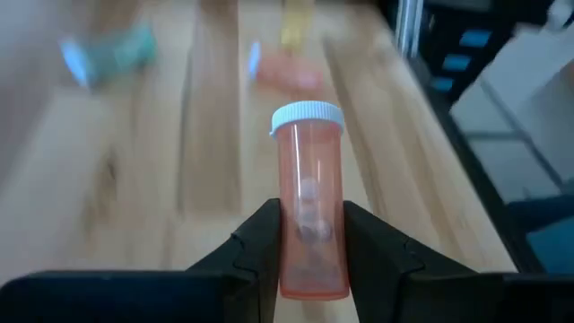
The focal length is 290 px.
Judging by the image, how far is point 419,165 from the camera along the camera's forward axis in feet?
0.743

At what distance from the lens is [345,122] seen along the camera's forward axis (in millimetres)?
240

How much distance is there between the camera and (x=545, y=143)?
5.253ft

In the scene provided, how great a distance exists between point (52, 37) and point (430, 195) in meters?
0.326

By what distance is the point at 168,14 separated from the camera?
286mm

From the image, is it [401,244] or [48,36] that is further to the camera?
[48,36]

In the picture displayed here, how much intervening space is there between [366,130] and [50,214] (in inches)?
8.55

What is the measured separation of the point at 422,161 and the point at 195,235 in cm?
17.7

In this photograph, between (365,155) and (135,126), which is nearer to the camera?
(135,126)

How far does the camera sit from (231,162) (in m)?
0.197

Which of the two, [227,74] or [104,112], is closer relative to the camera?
[104,112]

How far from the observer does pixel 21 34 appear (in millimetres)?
233

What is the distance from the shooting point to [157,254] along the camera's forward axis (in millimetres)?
155

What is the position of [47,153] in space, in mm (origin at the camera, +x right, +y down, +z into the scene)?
(-149, -6, 177)

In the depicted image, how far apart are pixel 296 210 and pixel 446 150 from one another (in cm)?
19.7

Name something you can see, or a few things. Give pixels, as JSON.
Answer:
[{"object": "orange-red medicine bottle", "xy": [308, 170]}]

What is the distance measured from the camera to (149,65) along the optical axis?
239 mm

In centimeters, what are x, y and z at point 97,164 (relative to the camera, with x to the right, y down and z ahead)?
(-11.9, 0.1, 17.9)
